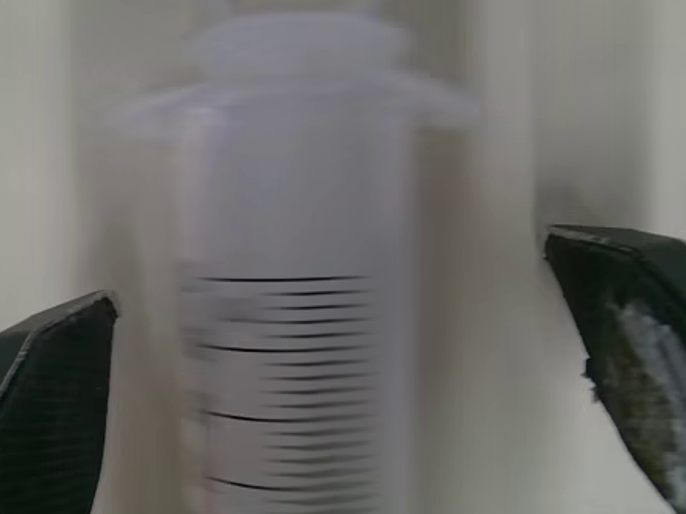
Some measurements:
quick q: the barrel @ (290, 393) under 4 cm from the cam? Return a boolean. false
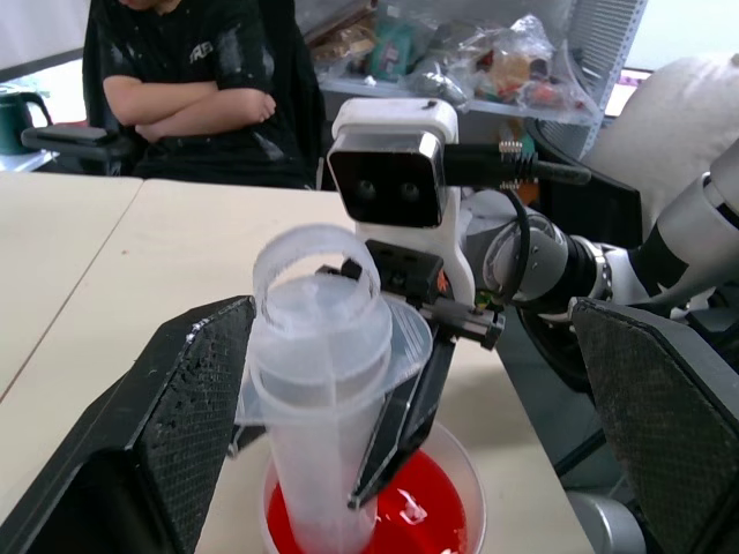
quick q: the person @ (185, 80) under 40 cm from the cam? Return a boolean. false
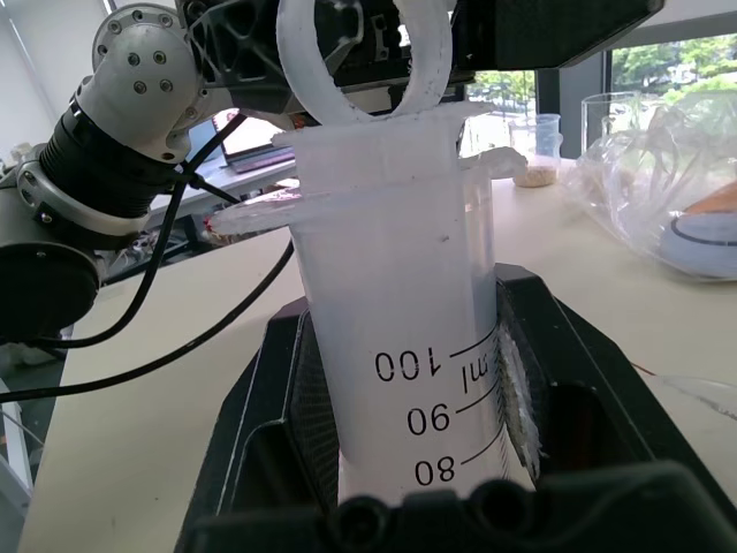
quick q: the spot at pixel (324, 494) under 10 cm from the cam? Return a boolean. true
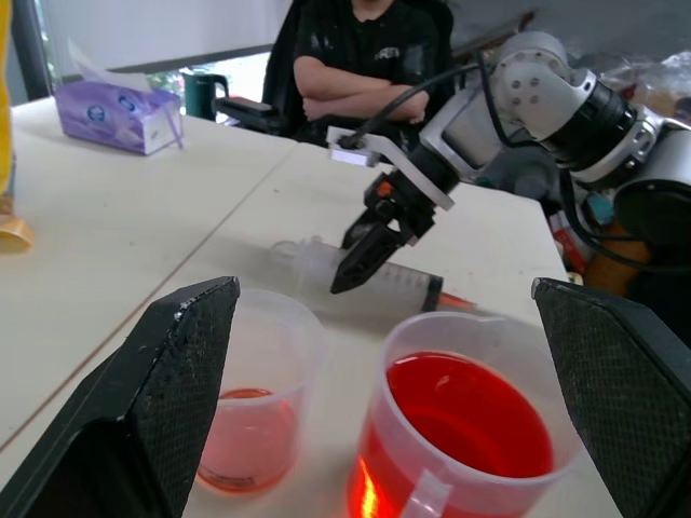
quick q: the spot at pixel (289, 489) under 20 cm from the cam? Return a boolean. false
